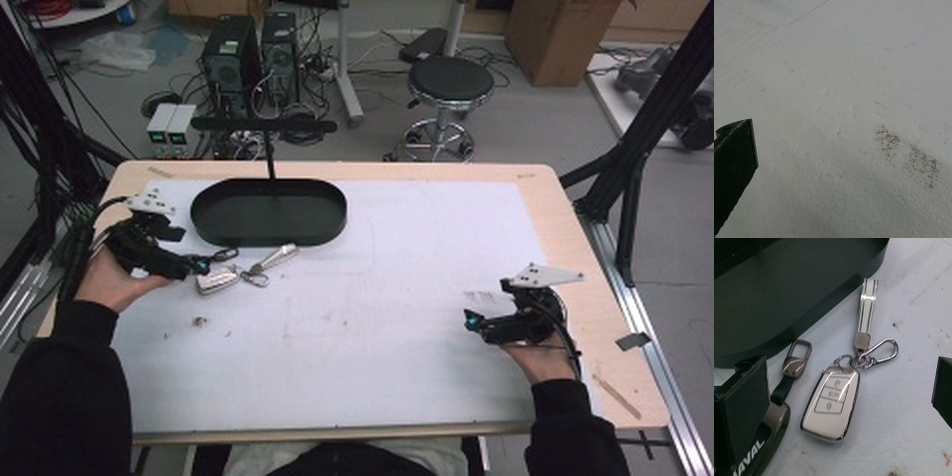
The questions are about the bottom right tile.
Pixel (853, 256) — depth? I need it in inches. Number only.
11.2

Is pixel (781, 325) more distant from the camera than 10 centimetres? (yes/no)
yes

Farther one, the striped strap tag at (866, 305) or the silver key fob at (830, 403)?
striped strap tag

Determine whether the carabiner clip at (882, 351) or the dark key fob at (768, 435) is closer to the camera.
dark key fob

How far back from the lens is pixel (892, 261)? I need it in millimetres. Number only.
284

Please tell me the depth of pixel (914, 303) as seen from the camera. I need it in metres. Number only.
0.255

